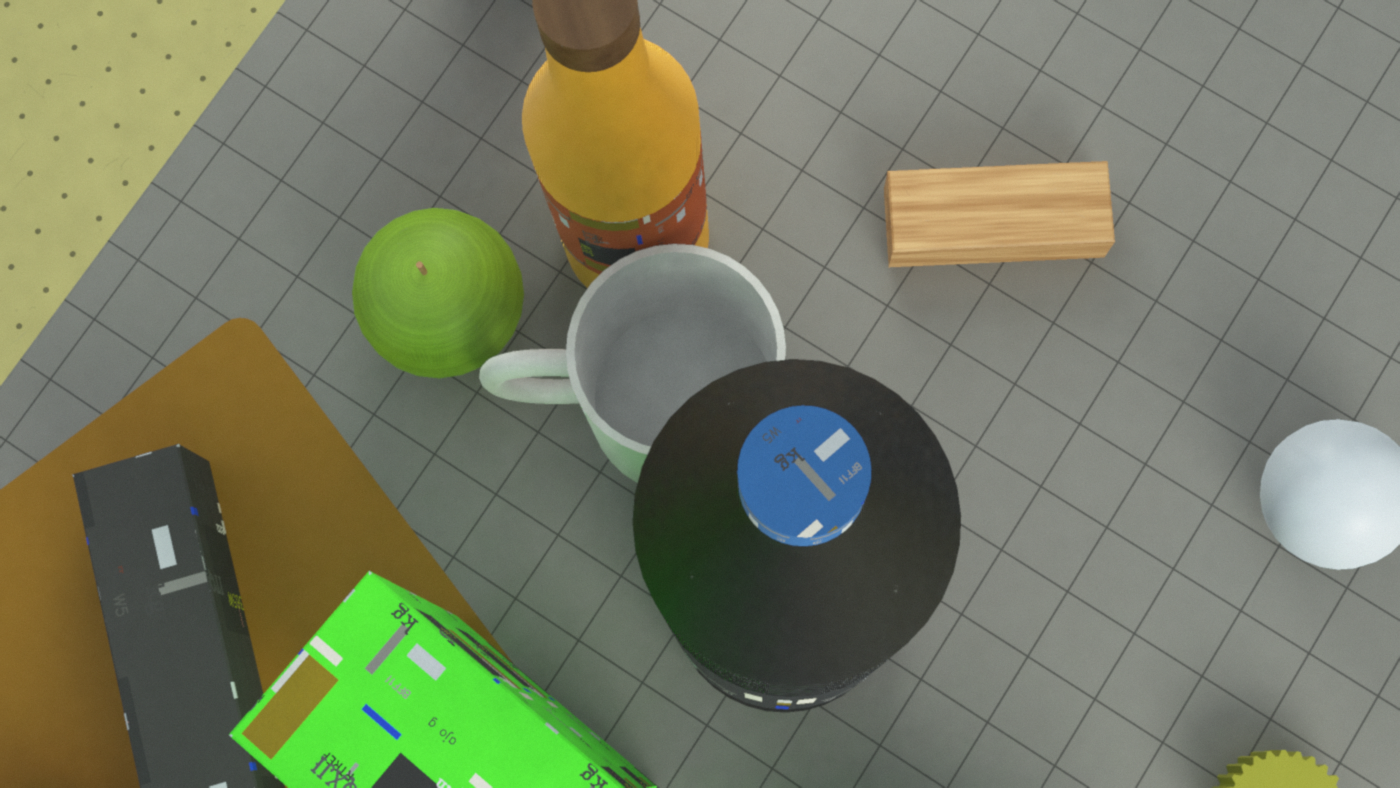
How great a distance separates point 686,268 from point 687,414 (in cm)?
19.6

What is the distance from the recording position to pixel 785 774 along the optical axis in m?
0.691

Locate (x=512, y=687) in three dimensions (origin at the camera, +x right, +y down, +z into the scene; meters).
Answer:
(-0.059, 0.092, 0.561)

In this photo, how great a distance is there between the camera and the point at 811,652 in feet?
1.497

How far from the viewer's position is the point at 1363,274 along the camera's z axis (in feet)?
2.378

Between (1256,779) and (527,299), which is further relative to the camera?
(527,299)

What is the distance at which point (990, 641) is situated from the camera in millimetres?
699

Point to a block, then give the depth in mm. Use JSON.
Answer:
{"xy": [998, 214], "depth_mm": 710}

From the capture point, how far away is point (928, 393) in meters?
0.720

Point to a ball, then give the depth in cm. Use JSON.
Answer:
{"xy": [1334, 494], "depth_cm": 65.2}

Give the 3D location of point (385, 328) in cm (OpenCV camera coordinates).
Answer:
(-12.0, -2.5, 67.9)

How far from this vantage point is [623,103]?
554mm

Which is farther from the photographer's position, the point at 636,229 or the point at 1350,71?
the point at 1350,71

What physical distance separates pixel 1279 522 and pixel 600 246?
27.5 cm

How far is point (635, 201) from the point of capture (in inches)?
23.64

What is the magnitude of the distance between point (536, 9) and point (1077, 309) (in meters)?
0.303

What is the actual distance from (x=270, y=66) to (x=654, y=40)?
16.4 cm

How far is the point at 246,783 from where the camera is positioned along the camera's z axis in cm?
65.6

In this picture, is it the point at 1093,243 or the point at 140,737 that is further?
the point at 1093,243
